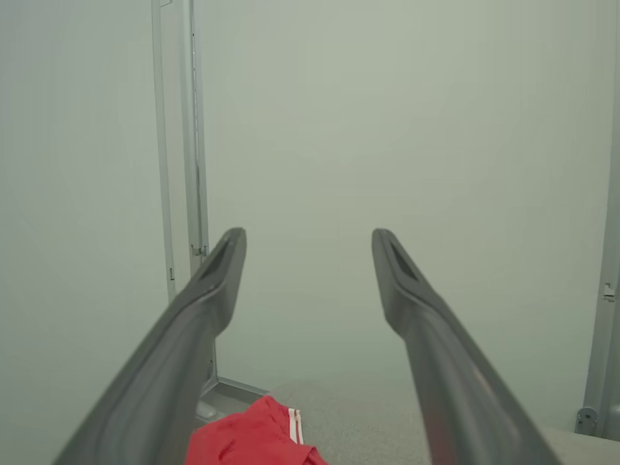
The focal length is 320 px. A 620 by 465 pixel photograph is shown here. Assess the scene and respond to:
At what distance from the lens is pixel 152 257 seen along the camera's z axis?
814 mm

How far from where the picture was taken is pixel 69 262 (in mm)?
614

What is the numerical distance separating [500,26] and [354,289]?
2.078 ft

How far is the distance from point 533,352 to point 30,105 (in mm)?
1094

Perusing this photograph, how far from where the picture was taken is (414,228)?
719mm

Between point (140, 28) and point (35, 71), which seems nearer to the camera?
point (35, 71)

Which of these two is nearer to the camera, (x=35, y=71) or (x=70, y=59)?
(x=35, y=71)

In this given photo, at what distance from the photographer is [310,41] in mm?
738

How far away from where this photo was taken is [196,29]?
85.0 cm

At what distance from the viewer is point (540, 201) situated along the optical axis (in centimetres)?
61.9

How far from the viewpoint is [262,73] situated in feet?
2.61

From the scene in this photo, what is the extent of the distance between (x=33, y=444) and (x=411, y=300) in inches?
32.69

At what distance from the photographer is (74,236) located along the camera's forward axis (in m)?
0.62

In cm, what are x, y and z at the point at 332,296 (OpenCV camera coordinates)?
(6.0, 16.4, 82.1)

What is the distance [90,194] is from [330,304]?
2.010 ft

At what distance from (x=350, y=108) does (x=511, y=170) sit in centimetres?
36.2

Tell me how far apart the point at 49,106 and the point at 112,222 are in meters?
0.26

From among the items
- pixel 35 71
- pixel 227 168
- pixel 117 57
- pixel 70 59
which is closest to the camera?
pixel 35 71

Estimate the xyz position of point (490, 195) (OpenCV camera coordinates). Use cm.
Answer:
(36.9, -7.6, 65.1)

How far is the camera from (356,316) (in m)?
0.81

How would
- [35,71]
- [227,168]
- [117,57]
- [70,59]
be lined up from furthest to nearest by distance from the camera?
[227,168] > [117,57] > [70,59] > [35,71]

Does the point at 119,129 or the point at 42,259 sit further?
the point at 119,129

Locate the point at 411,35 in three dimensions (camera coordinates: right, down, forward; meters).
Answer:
(0.217, -0.420, 0.658)
